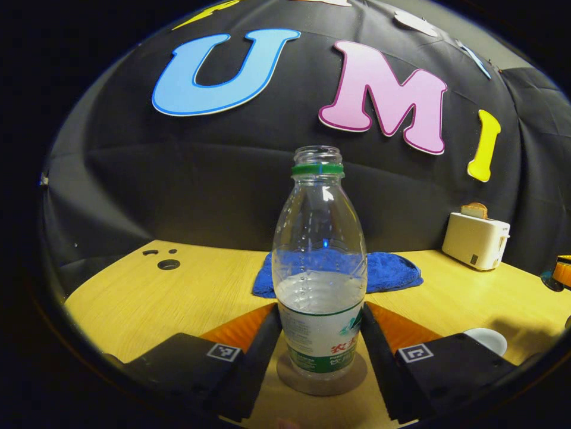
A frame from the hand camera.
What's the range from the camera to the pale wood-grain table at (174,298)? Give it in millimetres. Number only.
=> 252
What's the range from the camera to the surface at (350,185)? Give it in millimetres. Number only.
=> 392
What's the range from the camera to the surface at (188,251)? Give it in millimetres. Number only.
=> 430
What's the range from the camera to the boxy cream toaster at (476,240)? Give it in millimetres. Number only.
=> 334
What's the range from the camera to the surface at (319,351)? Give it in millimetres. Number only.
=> 93
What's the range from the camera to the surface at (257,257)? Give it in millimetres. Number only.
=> 435
